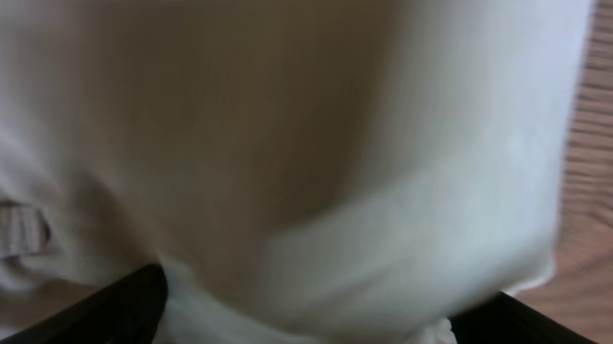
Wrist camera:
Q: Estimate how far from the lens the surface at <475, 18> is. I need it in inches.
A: 4.0 inches.
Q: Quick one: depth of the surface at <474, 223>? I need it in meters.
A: 0.111 meters.
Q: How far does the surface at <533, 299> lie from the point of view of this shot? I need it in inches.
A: 5.1 inches.
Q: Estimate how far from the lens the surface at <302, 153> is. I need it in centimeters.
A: 10.8 centimeters.
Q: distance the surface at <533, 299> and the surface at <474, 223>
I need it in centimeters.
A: 5.2 centimeters.
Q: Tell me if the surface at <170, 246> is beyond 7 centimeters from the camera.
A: Yes.
